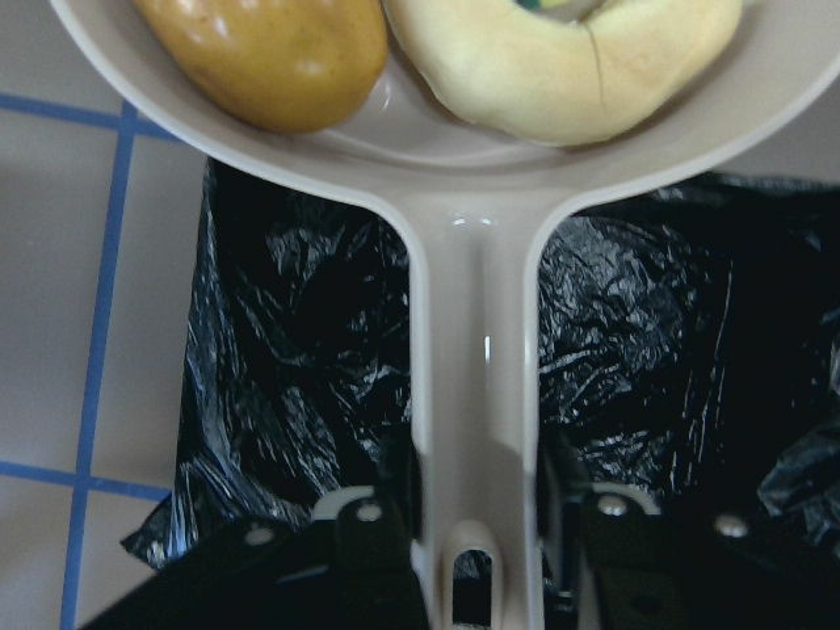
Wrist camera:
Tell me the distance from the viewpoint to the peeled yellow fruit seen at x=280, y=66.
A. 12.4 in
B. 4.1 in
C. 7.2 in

C.

